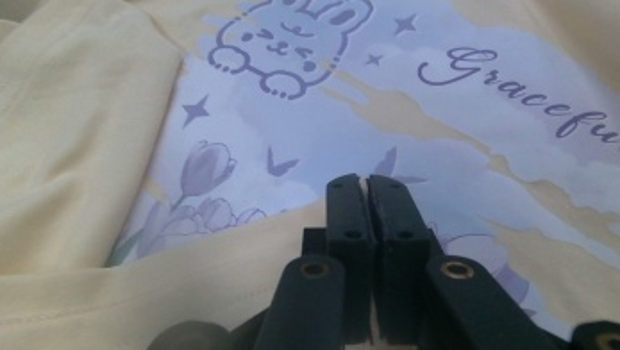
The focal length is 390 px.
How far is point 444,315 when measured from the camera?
62 millimetres

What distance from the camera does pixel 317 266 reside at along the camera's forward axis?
7.2cm

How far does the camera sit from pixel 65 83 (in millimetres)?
156

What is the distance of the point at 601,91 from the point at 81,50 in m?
0.204

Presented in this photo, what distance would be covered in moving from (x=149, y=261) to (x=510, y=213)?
4.66 inches

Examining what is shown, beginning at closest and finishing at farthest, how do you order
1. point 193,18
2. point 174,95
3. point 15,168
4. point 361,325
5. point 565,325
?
point 361,325
point 565,325
point 15,168
point 174,95
point 193,18

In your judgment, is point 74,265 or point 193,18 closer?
point 74,265

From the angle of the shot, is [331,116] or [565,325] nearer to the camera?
[565,325]

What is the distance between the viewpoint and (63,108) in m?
0.152

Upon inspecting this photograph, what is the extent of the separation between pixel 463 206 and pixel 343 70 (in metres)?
0.075

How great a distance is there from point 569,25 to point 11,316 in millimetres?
218

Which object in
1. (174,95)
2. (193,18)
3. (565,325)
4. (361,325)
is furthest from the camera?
(193,18)

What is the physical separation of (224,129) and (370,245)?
9.2 centimetres

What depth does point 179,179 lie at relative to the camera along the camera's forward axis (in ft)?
0.470

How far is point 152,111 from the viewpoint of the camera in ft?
0.505

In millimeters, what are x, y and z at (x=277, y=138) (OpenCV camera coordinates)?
(-12, -14, 148)

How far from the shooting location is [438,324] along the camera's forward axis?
6.4 cm

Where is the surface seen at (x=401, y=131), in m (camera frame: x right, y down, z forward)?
(0.034, -0.016, 0.145)

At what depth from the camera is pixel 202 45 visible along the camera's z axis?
0.178 m

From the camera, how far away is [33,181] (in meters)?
0.135

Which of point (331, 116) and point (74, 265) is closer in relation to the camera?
point (74, 265)

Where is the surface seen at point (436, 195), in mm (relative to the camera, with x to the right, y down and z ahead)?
(43, 7, 130)
